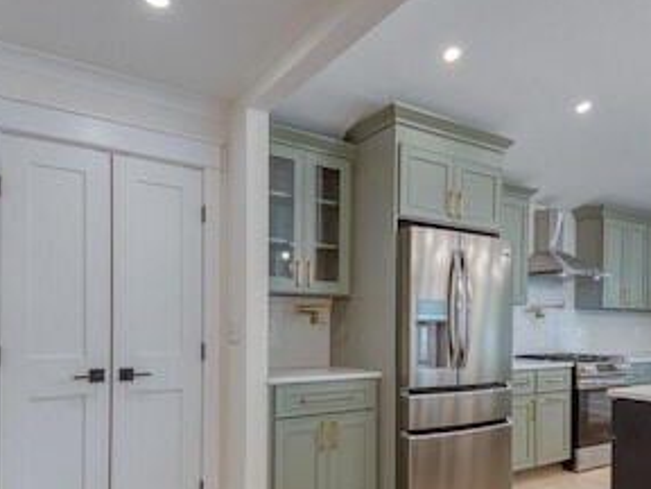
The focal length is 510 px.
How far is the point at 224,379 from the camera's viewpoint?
289 centimetres

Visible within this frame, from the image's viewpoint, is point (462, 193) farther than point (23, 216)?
Yes

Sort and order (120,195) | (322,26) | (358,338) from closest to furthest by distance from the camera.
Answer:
(322,26)
(120,195)
(358,338)

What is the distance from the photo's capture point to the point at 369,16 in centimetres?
206

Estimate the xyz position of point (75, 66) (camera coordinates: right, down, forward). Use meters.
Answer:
(-1.19, -0.81, 2.68)

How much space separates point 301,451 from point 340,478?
33 cm

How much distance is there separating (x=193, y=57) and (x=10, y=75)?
2.70 feet

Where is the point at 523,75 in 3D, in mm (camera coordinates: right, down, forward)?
(1249, -1009, 3371)

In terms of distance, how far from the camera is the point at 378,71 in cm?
314

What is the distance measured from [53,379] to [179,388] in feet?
2.02

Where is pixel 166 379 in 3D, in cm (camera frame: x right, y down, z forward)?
(-86, 75, 273)

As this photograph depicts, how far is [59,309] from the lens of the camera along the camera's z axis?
2.51 metres

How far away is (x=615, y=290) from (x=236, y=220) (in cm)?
411

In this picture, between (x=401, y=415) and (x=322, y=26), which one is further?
(x=401, y=415)

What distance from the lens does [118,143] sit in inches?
109

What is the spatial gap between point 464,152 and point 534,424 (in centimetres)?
216

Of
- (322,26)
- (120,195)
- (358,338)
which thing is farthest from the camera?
(358,338)

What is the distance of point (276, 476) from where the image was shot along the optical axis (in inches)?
105

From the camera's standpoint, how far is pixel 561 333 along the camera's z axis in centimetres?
505

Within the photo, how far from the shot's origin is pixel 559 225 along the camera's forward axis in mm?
4820

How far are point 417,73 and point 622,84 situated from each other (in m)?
1.55

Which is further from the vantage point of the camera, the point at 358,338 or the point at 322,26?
the point at 358,338

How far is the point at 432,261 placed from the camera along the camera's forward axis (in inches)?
122
